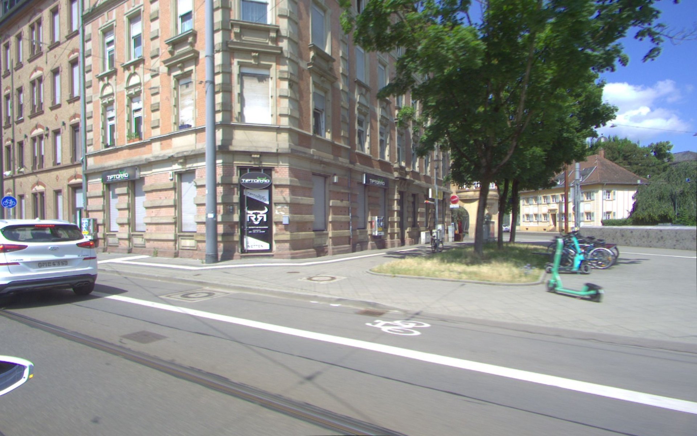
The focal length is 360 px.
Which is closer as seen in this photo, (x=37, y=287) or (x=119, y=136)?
(x=37, y=287)

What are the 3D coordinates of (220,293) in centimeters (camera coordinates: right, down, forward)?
(-302, 156, 836)

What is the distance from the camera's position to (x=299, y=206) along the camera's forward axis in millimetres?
14245

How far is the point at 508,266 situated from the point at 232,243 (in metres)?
9.76

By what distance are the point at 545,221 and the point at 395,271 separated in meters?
65.6

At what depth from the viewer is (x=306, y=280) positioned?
374 inches

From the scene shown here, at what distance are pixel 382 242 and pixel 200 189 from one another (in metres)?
11.0

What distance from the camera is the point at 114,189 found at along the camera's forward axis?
58.7ft

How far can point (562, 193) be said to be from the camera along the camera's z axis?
61633 millimetres

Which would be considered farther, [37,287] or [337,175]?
[337,175]

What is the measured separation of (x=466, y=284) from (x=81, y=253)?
8.46 meters

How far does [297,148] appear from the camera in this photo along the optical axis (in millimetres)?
14054

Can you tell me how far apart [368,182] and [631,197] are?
189 feet

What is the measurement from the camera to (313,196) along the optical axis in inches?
608

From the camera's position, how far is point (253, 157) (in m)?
13.2

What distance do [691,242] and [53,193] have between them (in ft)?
117

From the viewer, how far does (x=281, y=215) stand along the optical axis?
13583 millimetres

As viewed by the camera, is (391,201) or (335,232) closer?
(335,232)

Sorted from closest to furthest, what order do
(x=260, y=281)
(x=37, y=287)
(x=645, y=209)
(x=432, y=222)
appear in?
1. (x=37, y=287)
2. (x=260, y=281)
3. (x=432, y=222)
4. (x=645, y=209)

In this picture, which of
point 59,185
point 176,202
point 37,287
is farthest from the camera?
point 59,185

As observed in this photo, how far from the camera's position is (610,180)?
56092 millimetres

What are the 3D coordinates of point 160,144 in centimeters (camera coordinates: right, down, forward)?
(-803, -327, 1516)

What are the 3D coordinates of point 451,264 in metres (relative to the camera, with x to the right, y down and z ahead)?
(3.50, 1.31, 12.17)
